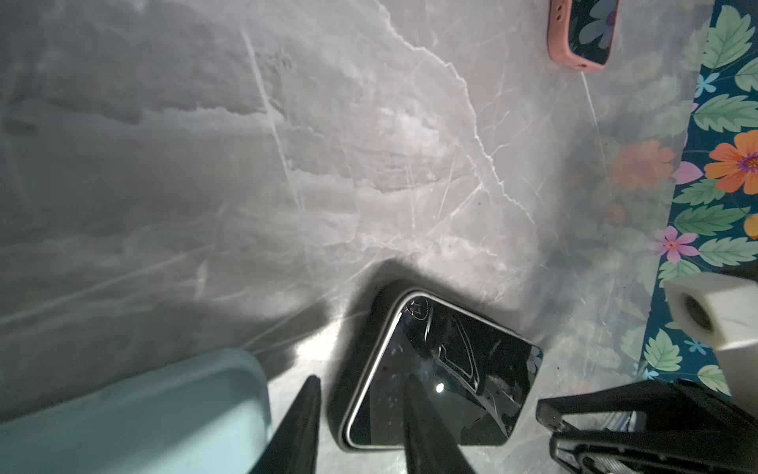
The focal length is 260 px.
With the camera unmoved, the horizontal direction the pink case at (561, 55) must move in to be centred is left.
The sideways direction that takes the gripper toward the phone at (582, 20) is right.
